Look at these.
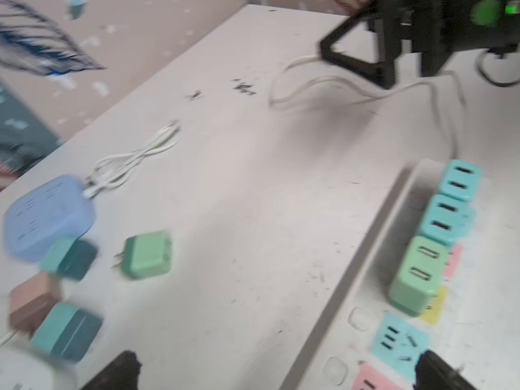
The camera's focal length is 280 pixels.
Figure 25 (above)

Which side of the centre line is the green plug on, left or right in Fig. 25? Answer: left
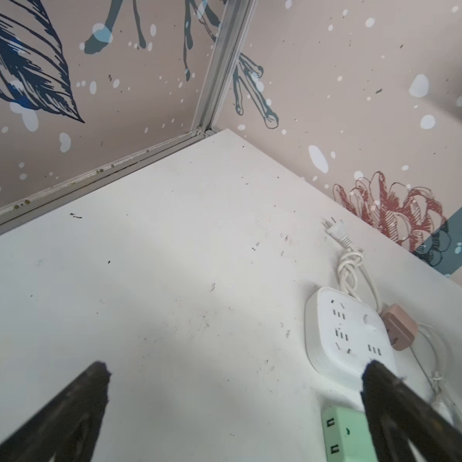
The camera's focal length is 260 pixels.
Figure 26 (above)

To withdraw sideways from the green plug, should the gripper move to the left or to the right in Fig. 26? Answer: left
